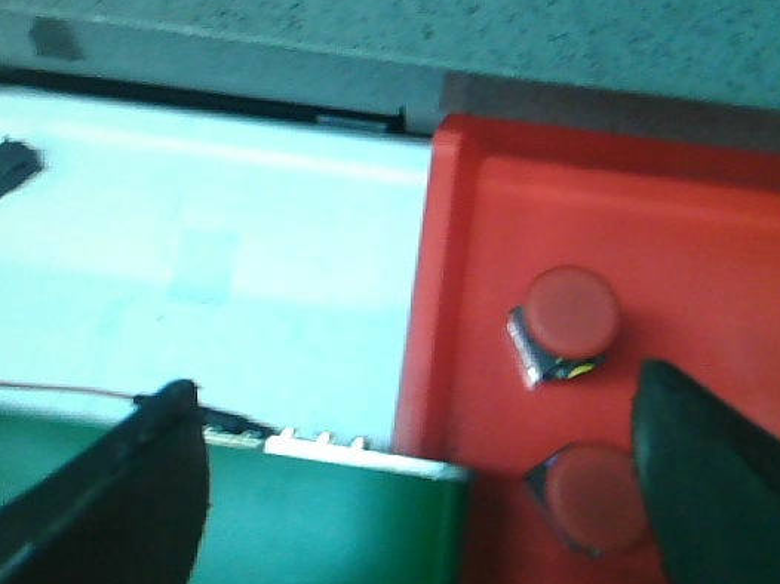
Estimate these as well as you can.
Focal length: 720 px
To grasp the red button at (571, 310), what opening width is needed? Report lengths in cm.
roughly 3.6 centimeters
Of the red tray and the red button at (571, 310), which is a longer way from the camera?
the red tray
